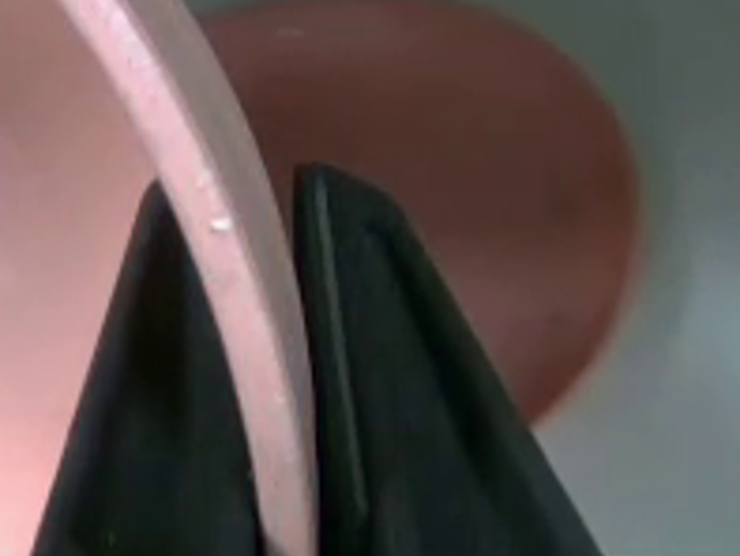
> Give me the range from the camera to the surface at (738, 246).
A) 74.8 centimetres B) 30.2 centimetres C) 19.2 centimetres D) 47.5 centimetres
B)
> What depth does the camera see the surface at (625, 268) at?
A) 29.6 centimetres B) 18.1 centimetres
A)
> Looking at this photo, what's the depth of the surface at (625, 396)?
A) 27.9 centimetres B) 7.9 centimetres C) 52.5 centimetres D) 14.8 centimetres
A)
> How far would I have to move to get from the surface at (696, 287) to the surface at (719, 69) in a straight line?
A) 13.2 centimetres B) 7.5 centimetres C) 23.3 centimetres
B)
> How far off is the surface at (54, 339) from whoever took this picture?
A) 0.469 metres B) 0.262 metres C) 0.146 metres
C)
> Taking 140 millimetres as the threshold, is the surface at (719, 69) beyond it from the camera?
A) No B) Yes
B)
